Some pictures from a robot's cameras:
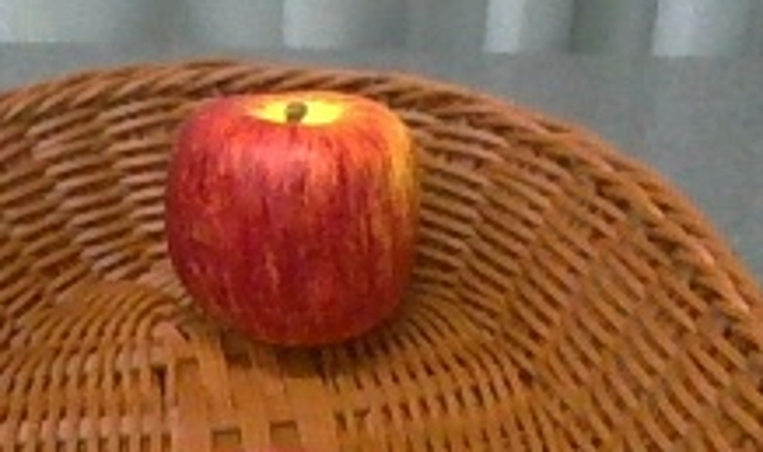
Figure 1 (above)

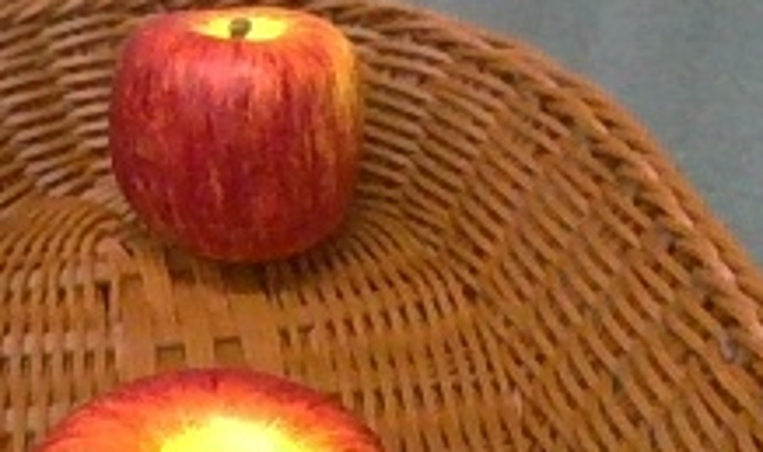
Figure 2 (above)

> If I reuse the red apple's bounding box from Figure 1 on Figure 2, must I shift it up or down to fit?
up
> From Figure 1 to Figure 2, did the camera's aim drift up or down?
down
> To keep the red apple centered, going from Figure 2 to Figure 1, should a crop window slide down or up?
down
